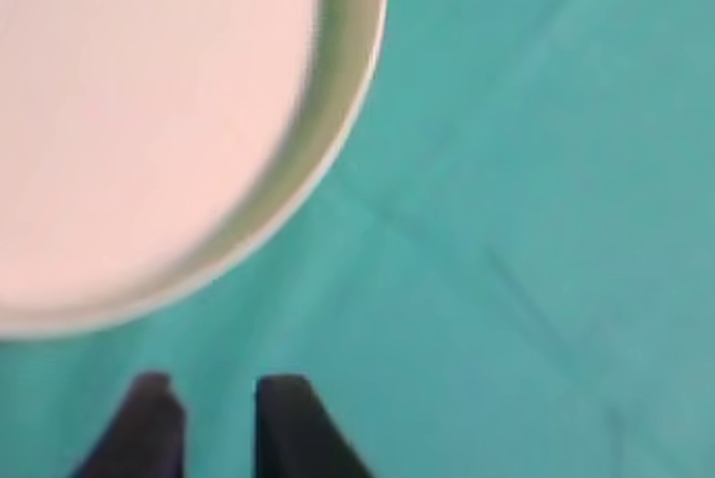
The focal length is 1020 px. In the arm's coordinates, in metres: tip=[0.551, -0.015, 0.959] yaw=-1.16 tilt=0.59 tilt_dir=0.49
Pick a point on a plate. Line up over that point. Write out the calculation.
Plate: at (32, 1)
Where the gripper would land: (234, 327)
Offset right in the image ≈ -0.060 m
Offset up in the image ≈ 0.096 m
Image right, in the arm's axes = (cos(yaw), sin(yaw)) = (cos(-1.16), sin(-1.16)) = (0.399, -0.917)
Image up, in the arm's axes = (-sin(yaw), cos(yaw)) = (0.917, 0.399)
Move = offset right × image right + offset up × image up = -0.060 × (0.399, -0.917) + 0.096 × (0.917, 0.399) = (0.064, 0.093) m
New position = tip + move = (0.551, -0.015) + (0.064, 0.093) = (0.615, 0.078) m
Length of the move = √(0.064² + 0.093²) = 0.113 m
Lined up before moving (within 0.02 m)? 0.113 ≥ 0.02, so no
